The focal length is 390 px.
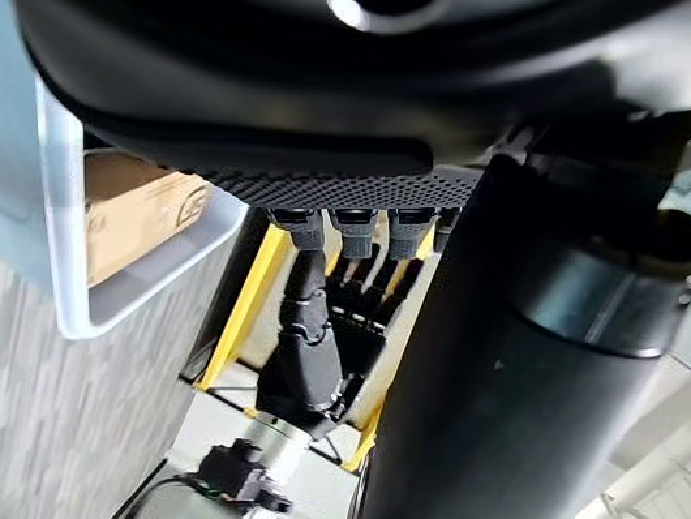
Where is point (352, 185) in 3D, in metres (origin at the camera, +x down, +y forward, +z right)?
(-0.016, 0.086, 0.002)

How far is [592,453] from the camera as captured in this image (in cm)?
6.1

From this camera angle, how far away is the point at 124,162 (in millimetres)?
612

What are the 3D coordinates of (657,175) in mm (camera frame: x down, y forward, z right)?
(-11, 48, 40)

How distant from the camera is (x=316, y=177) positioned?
7.8cm

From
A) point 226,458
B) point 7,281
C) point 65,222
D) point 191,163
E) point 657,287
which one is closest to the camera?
point 657,287

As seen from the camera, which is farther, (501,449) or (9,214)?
(9,214)

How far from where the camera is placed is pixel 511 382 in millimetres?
58

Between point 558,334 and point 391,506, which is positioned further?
point 391,506

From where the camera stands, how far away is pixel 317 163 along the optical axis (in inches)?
2.47

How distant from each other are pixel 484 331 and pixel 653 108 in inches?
1.40

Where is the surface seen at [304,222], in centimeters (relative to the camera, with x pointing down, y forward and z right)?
(-1.3, 14.7, -1.4)

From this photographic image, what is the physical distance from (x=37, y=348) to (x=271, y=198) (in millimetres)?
1460

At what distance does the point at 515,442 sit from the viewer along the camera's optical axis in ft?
0.200

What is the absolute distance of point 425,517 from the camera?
0.074 metres

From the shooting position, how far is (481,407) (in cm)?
6.1

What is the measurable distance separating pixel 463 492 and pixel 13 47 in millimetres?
466

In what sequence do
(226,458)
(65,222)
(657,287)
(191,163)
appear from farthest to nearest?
1. (65,222)
2. (226,458)
3. (191,163)
4. (657,287)

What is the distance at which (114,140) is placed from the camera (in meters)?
0.068

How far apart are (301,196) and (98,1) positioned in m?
0.056

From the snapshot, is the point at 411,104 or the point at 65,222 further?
the point at 65,222

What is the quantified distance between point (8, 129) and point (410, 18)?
0.501 meters

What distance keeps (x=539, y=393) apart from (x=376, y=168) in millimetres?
43
